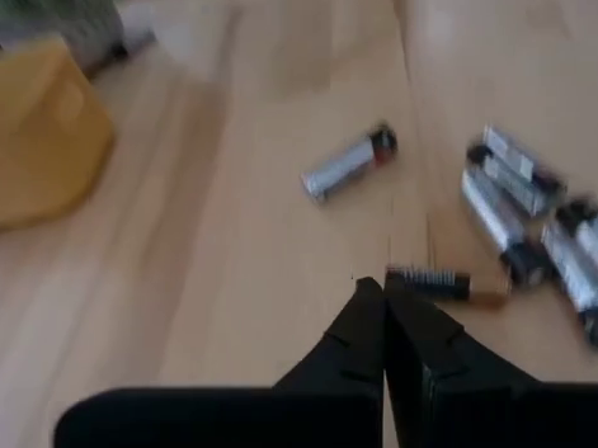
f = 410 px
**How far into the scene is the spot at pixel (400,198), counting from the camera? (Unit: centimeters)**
Roughly 18.1 cm

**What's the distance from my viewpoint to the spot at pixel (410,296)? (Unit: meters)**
Roughly 0.090 m

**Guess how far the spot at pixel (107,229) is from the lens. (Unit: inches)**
Roughly 9.2 in

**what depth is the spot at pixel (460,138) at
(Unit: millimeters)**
Roughly 191 mm

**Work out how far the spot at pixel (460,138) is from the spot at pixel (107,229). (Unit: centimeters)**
Roughly 19.1 cm

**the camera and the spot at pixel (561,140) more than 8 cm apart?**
Yes

